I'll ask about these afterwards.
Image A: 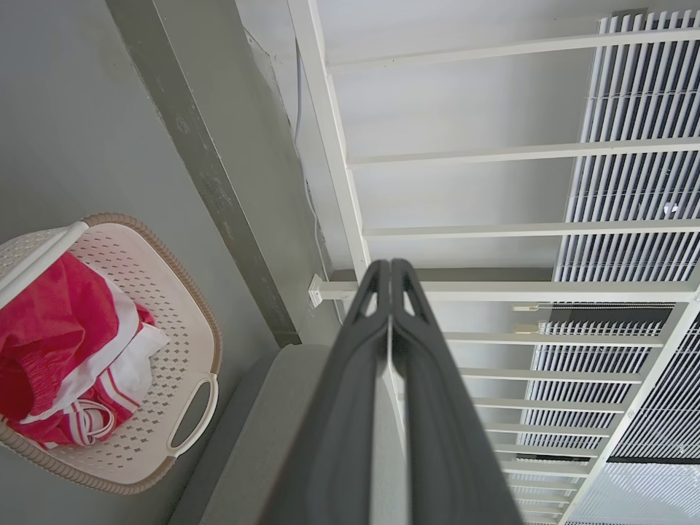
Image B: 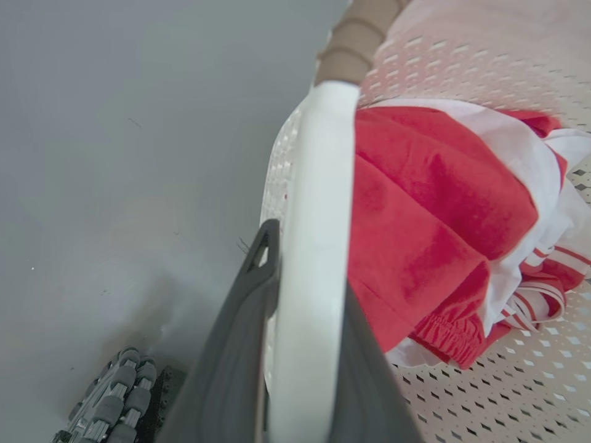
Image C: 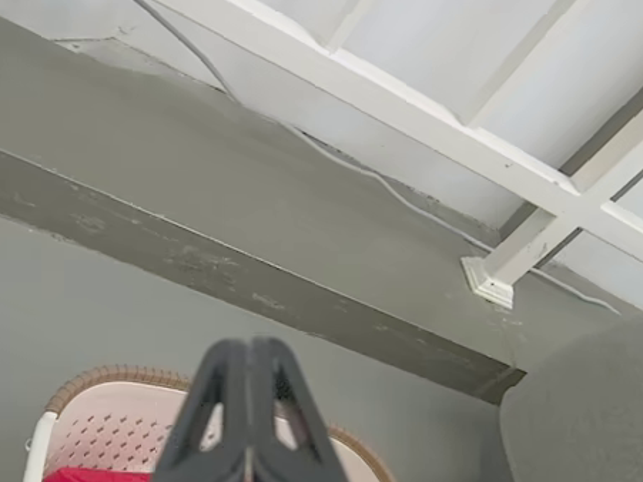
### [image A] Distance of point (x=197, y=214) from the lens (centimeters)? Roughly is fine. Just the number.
69

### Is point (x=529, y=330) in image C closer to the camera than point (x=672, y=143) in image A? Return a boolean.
False

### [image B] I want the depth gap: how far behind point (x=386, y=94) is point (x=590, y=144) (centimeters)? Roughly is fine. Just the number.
4

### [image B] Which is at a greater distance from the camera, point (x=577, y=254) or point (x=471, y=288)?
point (x=577, y=254)

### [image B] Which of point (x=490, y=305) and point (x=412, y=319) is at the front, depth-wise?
point (x=412, y=319)

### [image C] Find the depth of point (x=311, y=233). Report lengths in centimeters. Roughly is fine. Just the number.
86

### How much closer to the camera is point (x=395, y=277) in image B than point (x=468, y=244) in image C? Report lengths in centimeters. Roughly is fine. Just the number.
98

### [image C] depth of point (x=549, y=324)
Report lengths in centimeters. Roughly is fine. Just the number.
107

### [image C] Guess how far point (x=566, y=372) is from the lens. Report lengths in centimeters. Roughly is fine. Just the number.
71

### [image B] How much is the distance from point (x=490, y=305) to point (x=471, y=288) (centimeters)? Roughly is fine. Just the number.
7

